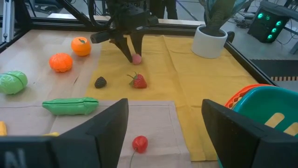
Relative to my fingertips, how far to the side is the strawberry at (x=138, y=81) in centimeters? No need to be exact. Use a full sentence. I need to move sideways to line up with the strawberry at (x=138, y=81), and the move is 3 centimetres to the left.
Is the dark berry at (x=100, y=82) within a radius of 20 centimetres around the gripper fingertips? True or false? false
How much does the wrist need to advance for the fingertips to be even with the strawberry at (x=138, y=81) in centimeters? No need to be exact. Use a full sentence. The approach depth from the fingertips to the strawberry at (x=138, y=81) is about 23 centimetres.
